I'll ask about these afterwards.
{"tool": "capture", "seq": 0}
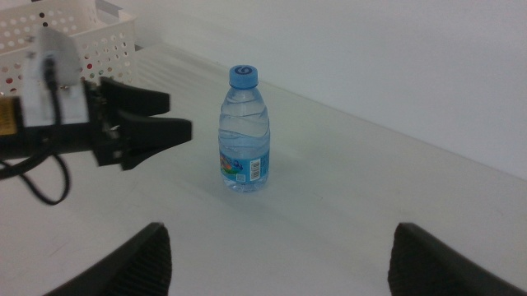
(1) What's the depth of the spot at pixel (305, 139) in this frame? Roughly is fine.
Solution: Around 60 centimeters
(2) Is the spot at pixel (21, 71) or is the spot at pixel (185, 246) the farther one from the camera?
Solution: The spot at pixel (21, 71)
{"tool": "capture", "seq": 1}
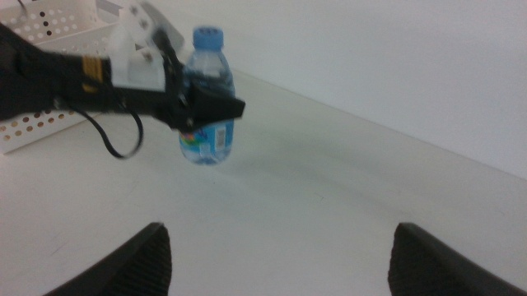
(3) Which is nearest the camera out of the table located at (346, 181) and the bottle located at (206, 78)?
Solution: The bottle
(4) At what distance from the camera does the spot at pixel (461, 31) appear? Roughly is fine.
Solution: Around 49 centimeters
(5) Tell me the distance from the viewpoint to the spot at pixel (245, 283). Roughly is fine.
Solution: Around 39 centimeters
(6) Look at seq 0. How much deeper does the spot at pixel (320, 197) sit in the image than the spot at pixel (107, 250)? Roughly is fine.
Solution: Around 8 centimeters
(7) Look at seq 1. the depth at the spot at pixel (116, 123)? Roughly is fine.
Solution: Around 62 centimeters
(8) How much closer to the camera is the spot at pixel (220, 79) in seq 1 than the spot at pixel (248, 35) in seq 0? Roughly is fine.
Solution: 33 centimeters
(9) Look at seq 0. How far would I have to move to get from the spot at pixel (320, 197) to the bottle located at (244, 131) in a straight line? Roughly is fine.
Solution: Around 15 centimeters
